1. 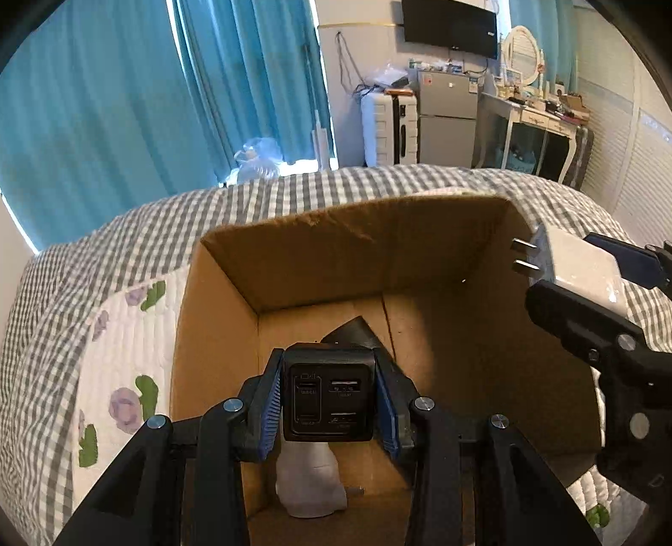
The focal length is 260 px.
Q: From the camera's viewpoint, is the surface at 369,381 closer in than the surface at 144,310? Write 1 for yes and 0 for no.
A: 1
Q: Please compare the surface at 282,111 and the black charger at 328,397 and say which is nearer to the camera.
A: Looking at the surface at 282,111 and the black charger at 328,397, what sits nearer the lens is the black charger at 328,397.
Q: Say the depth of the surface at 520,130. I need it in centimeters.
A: The depth of the surface at 520,130 is 147.1 cm.
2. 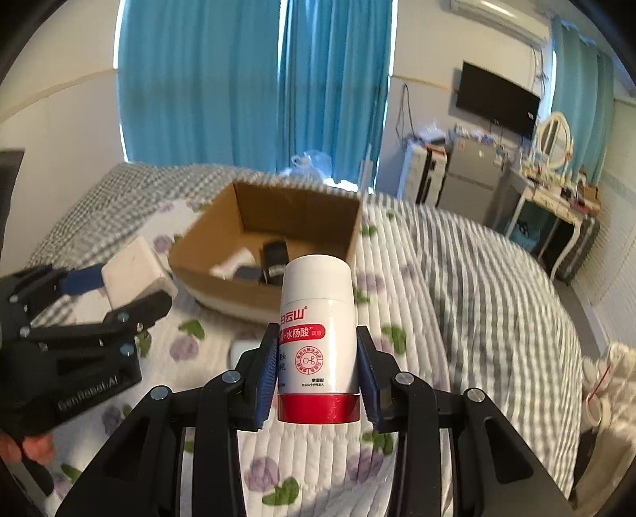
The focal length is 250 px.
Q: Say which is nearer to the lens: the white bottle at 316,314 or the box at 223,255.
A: In the comparison between the white bottle at 316,314 and the box at 223,255, the closer to the camera is the white bottle.
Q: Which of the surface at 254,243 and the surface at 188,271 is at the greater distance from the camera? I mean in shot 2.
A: Ranking the surface at 254,243 and the surface at 188,271 by depth, the farther comes out as the surface at 254,243.
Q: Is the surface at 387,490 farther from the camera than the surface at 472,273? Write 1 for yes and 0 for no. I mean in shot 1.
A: 0
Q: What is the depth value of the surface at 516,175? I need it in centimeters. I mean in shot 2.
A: The surface at 516,175 lies at roughly 133.6 cm from the camera.
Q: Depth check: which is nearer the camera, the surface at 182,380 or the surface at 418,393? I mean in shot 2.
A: Between the surface at 182,380 and the surface at 418,393, the lens is nearest to the surface at 418,393.
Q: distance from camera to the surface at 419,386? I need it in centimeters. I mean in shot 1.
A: Judging by eye, the surface at 419,386 is 18.9 cm from the camera.
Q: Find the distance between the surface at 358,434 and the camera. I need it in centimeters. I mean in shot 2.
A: The depth of the surface at 358,434 is 22.4 cm.
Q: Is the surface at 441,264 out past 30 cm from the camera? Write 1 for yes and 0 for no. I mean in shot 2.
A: 1
